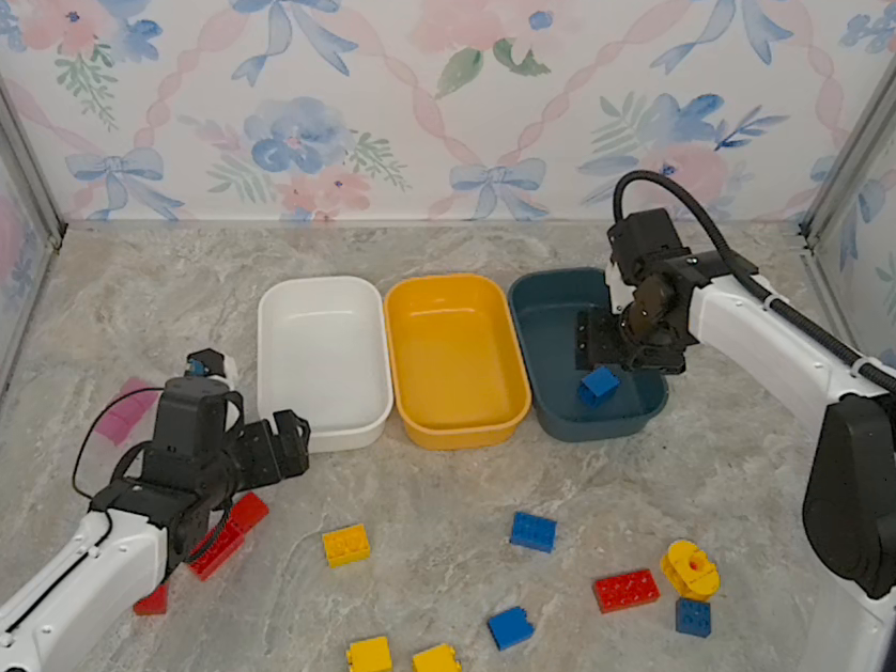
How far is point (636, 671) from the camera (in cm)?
83.3
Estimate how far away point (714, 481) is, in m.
0.968
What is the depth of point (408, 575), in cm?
89.1
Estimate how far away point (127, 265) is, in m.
1.184
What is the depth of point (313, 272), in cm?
117.9
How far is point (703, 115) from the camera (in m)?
1.117
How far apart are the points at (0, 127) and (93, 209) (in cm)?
19.9
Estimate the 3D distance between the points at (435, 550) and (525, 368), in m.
0.247
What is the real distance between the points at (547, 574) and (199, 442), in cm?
43.8
